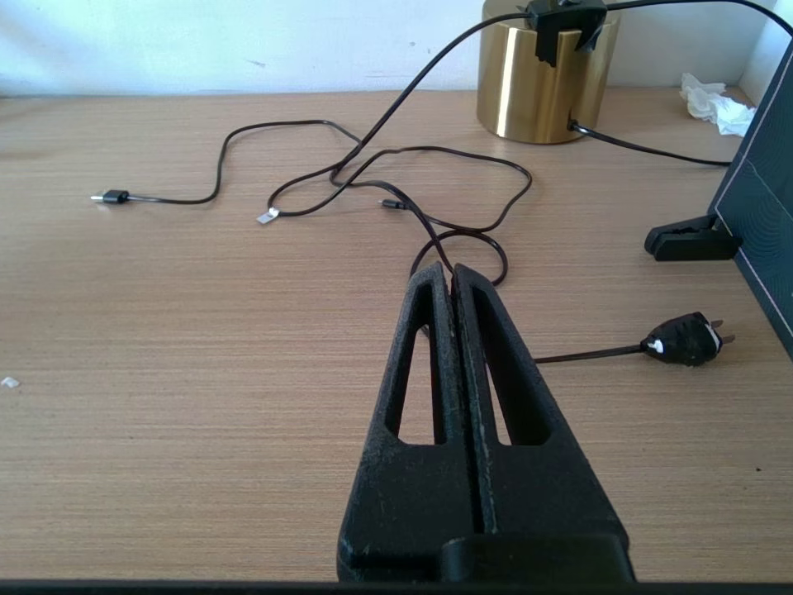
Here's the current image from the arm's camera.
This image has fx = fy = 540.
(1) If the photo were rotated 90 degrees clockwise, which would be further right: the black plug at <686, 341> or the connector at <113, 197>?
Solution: The connector
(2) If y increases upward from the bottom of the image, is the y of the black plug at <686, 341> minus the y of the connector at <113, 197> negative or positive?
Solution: Negative
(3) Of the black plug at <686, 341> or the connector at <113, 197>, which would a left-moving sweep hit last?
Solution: The connector
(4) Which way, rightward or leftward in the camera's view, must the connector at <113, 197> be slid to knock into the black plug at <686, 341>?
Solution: Rightward
